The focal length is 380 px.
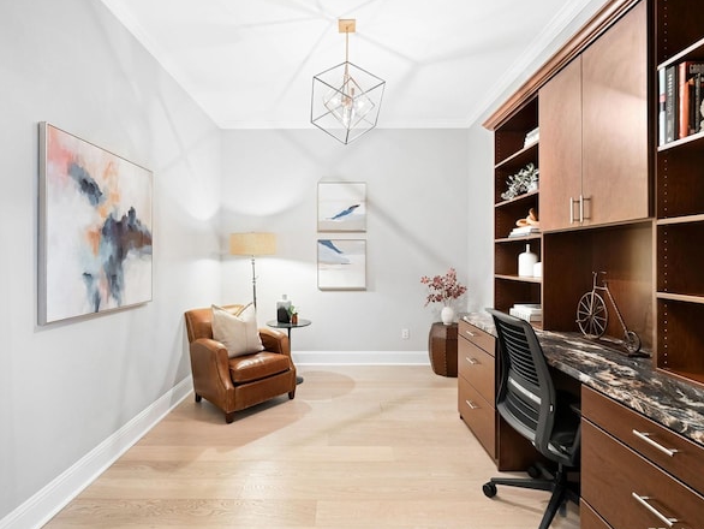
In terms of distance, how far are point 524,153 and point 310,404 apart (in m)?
2.60

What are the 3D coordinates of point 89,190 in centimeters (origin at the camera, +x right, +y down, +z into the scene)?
(-147, -41, 209)

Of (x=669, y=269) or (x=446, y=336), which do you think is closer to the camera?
(x=669, y=269)

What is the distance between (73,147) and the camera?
1.96 m

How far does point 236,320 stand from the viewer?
10.5 ft

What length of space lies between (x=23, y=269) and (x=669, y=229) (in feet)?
8.87

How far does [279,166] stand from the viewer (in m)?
4.50

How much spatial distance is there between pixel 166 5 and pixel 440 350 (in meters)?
3.75

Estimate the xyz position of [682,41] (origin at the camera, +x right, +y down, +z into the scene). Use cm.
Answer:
(127, -86, 149)

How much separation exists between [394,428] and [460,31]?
114 inches

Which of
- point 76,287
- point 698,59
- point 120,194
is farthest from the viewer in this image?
point 120,194

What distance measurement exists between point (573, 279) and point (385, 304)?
244cm

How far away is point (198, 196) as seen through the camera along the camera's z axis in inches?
151

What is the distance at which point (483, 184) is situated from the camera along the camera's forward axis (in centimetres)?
406

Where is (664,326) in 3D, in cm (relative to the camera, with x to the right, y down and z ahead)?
(118, 23, 148)

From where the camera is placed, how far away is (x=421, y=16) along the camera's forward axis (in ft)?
8.13

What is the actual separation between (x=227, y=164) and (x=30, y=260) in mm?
2997

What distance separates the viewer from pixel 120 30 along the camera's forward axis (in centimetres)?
243

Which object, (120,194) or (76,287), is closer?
(76,287)

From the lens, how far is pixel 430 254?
14.9 feet

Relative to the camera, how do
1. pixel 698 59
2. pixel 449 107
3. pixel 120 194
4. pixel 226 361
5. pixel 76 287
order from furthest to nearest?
1. pixel 449 107
2. pixel 226 361
3. pixel 120 194
4. pixel 76 287
5. pixel 698 59

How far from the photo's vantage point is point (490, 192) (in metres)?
3.83

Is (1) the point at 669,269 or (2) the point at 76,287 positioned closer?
(1) the point at 669,269
